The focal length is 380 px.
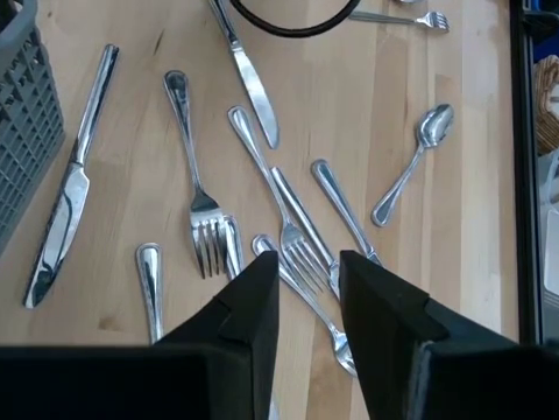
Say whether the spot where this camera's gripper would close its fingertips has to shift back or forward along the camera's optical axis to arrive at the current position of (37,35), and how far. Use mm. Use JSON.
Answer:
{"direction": "forward", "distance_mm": 55}

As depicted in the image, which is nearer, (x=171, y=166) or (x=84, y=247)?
(x=84, y=247)

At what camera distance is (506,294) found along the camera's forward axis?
0.47 m

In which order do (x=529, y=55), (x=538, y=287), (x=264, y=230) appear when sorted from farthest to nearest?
(x=529, y=55)
(x=538, y=287)
(x=264, y=230)

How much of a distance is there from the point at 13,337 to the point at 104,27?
25.9cm

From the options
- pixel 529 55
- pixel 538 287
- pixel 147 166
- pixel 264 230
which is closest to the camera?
pixel 147 166

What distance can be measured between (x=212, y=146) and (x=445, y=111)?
0.29 meters

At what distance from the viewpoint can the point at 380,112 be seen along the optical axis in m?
0.44

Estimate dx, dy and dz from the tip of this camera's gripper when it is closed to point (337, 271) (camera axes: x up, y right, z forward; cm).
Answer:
(-4.3, 4.8, 26.9)

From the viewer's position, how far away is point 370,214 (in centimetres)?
41.0

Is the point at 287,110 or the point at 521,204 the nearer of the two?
the point at 287,110

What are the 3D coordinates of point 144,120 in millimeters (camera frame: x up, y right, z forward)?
(77, -117, 326)

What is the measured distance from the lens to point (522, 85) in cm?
54.3

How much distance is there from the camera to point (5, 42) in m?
0.14

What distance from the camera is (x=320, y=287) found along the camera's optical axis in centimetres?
37.0

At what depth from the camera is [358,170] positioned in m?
0.41

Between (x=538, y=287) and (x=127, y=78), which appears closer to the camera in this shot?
(x=127, y=78)

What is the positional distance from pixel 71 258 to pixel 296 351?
8.15 inches

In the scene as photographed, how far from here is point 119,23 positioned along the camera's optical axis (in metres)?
0.33

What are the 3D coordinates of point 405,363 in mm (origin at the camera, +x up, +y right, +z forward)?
(-26, 22, 65)

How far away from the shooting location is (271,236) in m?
0.36

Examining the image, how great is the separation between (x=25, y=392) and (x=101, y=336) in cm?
28.6

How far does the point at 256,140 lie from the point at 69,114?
16.2 centimetres

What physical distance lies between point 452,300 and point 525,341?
0.12m

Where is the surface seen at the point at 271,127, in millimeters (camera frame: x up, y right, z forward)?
(81, -8, 374)

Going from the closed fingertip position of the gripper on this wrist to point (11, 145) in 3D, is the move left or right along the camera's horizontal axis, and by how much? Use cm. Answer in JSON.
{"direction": "left", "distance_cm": 14.6}

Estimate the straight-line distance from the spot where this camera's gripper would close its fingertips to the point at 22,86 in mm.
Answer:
161
